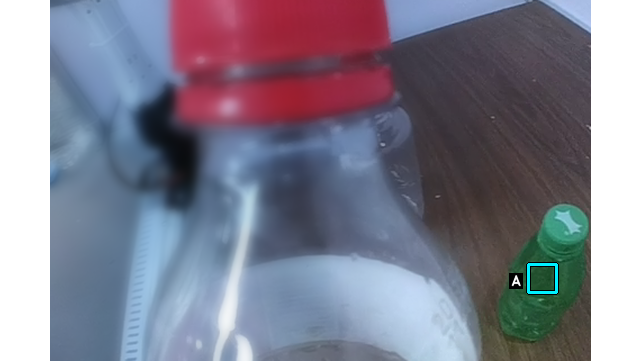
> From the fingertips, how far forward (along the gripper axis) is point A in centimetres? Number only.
9.3
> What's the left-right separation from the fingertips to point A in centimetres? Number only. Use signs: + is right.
14.8
